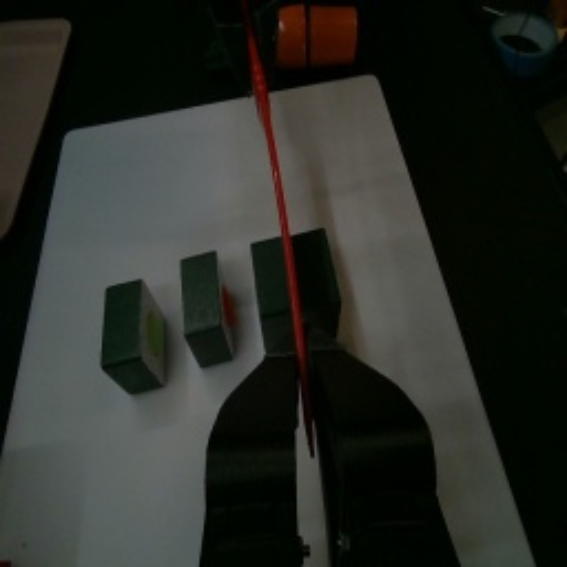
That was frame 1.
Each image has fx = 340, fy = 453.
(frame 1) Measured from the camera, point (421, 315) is 18 cm away.
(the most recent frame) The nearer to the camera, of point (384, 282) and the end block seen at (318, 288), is the end block seen at (318, 288).
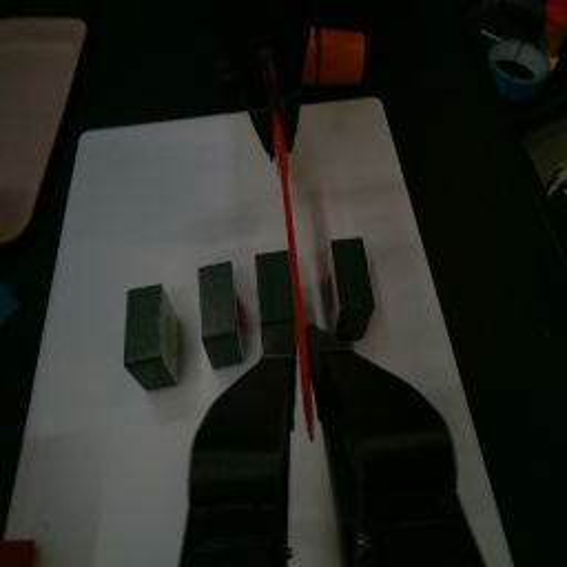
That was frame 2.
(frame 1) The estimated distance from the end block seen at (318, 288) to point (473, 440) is 9 cm.
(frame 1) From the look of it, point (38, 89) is 28 cm from the camera.
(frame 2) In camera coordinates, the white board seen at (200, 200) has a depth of 24 cm.
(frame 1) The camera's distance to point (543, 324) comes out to 18 cm.
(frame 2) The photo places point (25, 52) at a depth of 30 cm.
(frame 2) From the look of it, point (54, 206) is 24 cm from the camera.
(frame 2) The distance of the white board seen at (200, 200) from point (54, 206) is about 11 cm.
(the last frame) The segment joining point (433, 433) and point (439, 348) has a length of 13 cm.
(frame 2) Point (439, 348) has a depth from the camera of 20 cm.
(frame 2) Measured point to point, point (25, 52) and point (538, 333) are 43 cm apart.
